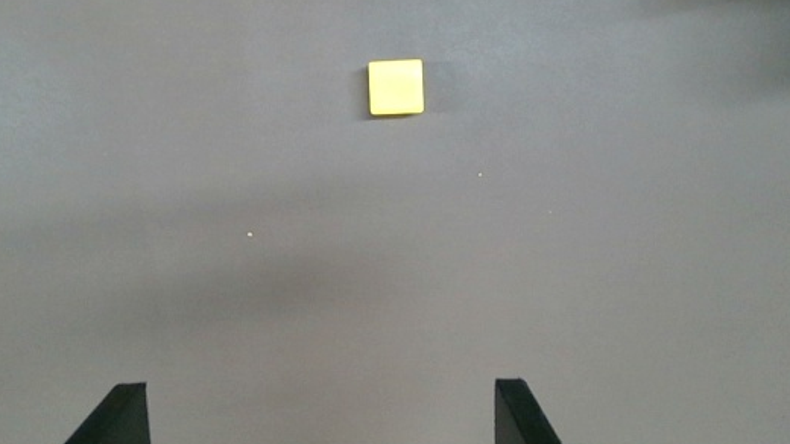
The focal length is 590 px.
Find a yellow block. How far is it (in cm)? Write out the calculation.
Location: (395, 79)
Edges: (395, 61), (397, 114)
Size in pixels = sqrt((397 - 395)**2 + (114 - 61)**2) = 53 px
Real size ~ 5.0 cm
Distance from the camera = focal length * real size / size in pixels = 590 * 5.0 / 53 = 55.7 cm
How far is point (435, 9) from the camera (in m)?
0.581
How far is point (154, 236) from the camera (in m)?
0.619
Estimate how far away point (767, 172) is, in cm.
59.0
